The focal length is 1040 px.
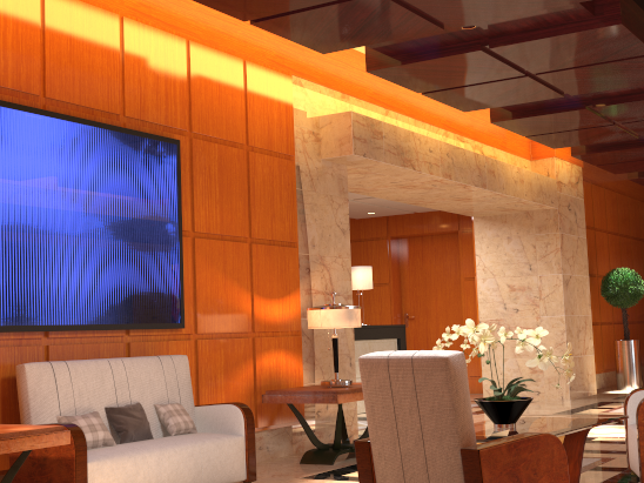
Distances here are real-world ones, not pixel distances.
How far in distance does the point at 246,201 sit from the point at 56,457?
3.44 meters

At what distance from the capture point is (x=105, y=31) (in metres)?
7.44

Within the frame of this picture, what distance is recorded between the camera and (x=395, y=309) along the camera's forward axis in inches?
709

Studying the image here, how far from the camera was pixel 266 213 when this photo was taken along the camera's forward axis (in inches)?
358

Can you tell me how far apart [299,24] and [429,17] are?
0.95 meters

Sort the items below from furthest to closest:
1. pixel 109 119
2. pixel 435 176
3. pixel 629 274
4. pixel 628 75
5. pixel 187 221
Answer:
pixel 629 274 > pixel 435 176 > pixel 628 75 > pixel 187 221 > pixel 109 119

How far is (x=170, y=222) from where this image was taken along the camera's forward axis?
784cm

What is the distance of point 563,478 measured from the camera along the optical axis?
4.49 meters

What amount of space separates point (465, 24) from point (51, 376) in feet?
12.8

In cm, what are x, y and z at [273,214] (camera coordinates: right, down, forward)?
(-43, -24, 919)

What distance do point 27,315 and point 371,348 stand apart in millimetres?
8037

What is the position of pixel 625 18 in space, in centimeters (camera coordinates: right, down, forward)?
(231, -170, 801)

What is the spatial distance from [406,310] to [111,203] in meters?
11.4

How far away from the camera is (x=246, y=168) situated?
8876 mm

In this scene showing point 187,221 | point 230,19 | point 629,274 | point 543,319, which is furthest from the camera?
point 629,274

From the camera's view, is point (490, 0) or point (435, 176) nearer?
point (490, 0)

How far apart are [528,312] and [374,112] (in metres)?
5.41

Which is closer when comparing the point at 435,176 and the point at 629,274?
the point at 435,176

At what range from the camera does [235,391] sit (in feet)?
27.8

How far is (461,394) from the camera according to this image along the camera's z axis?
168 inches

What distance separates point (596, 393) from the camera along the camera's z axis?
16.1m

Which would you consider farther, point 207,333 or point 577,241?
point 577,241

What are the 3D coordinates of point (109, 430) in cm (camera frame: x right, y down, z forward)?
(-137, 122, 668)
